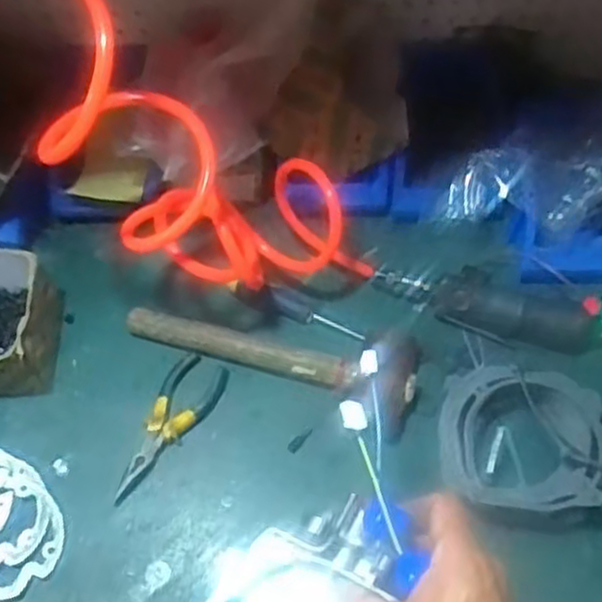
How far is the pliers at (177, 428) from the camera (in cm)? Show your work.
Edges: (201, 358), (113, 504)
Physical size across the view: about 15.9 cm
Size in the image = sqrt((201 - 113)^2 + (504 - 358)^2) = 170 px
Focal length: about 760 px
Distance = focal length * physical size / size in the image = 760 * 15.9 / 170 = 71.1 cm
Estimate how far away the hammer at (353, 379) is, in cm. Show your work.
Edges: (130, 311), (417, 396)
Physical size across the view: about 28.9 cm
Size in the image = sqrt((417 - 130)^2 + (396 - 311)^2) = 299 px
Distance = focal length * physical size / size in the image = 760 * 28.9 / 299 = 73.5 cm
